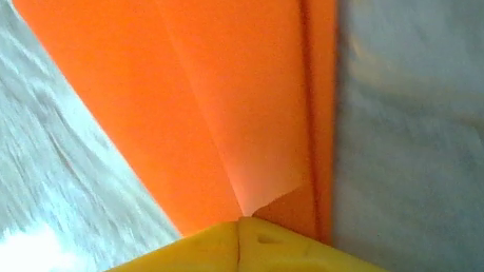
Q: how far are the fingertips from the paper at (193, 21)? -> Measured from the fingertips, the paper at (193, 21) is 5 cm away.
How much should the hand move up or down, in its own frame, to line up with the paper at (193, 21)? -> The up/down offset of the paper at (193, 21) from the tool axis, in the gripper's frame, is 5 cm up.
